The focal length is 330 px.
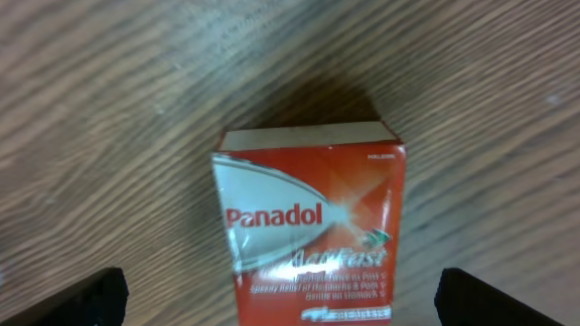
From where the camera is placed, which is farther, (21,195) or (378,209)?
(21,195)

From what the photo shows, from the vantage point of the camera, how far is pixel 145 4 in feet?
0.426

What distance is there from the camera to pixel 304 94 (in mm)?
142

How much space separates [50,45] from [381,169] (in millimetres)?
146

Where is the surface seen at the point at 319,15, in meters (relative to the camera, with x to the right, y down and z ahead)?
(0.012, -0.059, 0.132)

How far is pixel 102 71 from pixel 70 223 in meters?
0.083

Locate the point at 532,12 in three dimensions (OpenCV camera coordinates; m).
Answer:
(0.095, -0.059, 0.132)

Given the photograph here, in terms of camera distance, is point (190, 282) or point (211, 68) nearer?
point (211, 68)

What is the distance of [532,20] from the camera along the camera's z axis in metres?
0.133

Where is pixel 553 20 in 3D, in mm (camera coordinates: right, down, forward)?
(104, -56, 133)

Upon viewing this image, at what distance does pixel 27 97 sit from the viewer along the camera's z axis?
5.59 inches

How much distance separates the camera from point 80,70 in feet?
0.454

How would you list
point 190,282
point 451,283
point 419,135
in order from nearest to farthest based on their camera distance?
point 451,283 → point 419,135 → point 190,282

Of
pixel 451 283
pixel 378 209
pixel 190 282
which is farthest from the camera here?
pixel 190 282

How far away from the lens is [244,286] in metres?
0.140

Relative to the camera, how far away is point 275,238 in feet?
0.431

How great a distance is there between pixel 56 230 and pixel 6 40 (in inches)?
3.70

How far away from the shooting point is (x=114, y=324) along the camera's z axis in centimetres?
8.8

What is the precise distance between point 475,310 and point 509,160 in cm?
10.2

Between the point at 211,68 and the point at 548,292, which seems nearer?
the point at 211,68

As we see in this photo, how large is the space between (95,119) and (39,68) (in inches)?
1.20

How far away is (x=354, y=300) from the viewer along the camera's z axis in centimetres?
14.2

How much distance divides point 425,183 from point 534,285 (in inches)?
3.49
